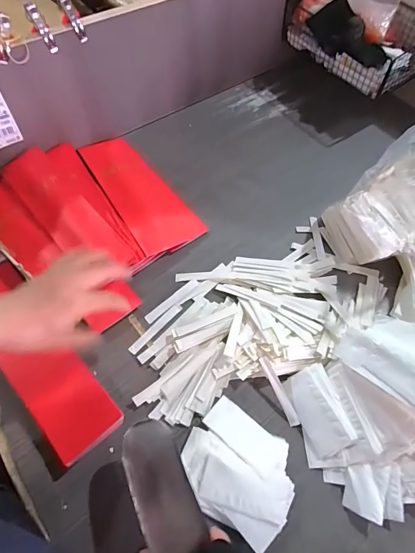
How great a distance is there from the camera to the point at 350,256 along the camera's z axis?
20.70 inches

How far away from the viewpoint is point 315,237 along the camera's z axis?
0.559 metres

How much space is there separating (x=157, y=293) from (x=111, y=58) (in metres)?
0.406

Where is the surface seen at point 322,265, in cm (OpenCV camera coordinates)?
(18.0, -1.8, 52.6)

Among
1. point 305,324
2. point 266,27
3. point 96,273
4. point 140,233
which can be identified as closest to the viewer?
point 96,273

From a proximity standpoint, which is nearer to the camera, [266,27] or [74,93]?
[74,93]

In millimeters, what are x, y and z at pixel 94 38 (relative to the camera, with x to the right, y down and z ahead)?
(-173, -366, 516)

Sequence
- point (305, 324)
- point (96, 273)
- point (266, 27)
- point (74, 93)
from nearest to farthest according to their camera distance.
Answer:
1. point (96, 273)
2. point (305, 324)
3. point (74, 93)
4. point (266, 27)

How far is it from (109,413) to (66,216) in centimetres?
28.8

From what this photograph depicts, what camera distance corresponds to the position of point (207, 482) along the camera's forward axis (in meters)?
0.382

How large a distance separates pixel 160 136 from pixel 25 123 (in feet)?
0.819

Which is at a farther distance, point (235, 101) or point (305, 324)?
point (235, 101)

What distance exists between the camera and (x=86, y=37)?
50.6cm

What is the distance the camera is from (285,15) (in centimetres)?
69.7

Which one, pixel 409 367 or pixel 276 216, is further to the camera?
pixel 276 216

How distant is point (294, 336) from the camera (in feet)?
1.504

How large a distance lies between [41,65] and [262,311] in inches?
20.51

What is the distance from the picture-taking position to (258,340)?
456 millimetres

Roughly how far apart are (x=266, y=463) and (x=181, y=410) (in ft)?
0.380

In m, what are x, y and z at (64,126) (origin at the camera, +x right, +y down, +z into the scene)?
(-0.281, -0.296, 0.670)

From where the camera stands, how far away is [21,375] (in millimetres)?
415

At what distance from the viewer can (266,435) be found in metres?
0.420

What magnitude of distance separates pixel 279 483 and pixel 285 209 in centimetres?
40.7
